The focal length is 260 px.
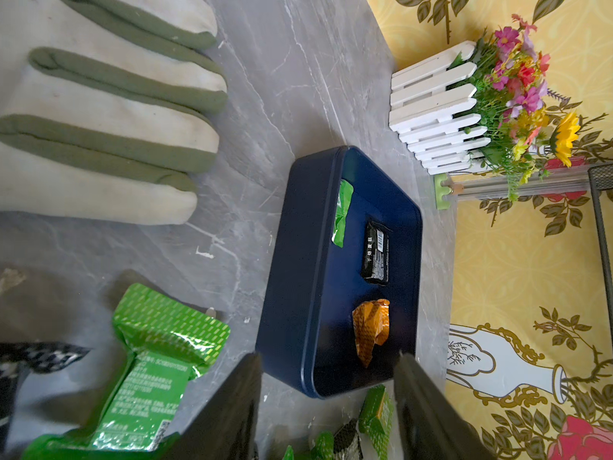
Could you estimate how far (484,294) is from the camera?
0.63m

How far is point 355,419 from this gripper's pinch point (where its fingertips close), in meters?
0.27

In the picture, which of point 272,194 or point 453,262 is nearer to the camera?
point 272,194

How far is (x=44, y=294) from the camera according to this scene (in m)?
0.13

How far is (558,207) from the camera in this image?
1.921 ft

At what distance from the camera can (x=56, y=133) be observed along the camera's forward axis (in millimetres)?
126

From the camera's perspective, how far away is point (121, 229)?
5.91 inches

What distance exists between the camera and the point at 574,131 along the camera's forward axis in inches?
13.46

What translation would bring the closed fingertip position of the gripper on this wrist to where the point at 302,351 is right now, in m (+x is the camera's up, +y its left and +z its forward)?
(-0.030, 0.009, 0.083)

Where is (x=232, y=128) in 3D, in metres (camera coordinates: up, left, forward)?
(0.073, 0.056, 0.200)

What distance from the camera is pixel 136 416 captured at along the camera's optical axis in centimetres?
13.9

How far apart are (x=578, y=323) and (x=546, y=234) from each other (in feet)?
0.63

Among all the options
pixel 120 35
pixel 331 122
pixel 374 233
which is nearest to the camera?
pixel 120 35

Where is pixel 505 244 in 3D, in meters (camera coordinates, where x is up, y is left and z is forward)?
(-0.035, -0.518, 0.633)

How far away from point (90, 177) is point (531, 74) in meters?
0.45

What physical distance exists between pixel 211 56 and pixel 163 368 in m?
0.19

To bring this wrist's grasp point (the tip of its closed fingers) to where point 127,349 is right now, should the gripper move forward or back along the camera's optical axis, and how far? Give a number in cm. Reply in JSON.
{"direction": "forward", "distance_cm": 4.5}

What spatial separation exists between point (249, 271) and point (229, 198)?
5.6 cm

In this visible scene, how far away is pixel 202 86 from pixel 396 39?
1.314ft

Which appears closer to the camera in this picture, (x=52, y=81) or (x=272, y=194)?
(x=52, y=81)

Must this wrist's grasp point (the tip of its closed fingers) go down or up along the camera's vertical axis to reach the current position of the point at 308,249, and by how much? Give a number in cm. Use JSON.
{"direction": "up", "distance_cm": 3.4}

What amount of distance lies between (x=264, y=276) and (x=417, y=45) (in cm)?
45.4

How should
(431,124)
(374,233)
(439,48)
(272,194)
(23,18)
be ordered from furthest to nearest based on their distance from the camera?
(439,48)
(431,124)
(374,233)
(272,194)
(23,18)

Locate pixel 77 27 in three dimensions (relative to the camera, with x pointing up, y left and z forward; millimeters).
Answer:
(93, 112, 131)

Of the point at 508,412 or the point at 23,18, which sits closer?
the point at 23,18

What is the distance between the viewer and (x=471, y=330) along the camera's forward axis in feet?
2.04

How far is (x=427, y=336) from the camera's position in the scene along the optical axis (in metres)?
0.49
